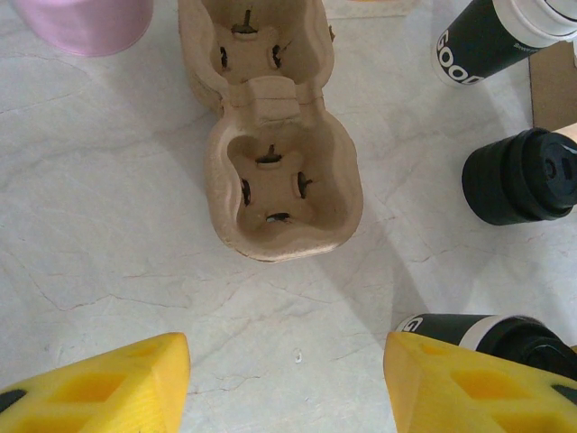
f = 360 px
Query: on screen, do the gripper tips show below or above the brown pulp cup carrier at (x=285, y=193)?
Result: Below
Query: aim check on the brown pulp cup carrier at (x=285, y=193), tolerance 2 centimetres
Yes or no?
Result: No
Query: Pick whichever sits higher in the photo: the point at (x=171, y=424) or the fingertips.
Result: The fingertips
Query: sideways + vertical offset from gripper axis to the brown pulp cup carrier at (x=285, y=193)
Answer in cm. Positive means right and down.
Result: 0.1, 3.5
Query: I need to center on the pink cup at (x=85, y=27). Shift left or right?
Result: left
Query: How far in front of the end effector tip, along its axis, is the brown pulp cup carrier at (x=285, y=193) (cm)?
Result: 19.5
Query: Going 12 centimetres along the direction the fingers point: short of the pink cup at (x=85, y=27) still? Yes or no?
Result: Yes
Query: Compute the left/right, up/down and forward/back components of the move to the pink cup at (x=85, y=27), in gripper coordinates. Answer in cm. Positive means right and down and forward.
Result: -14.8, -8.5, 22.8
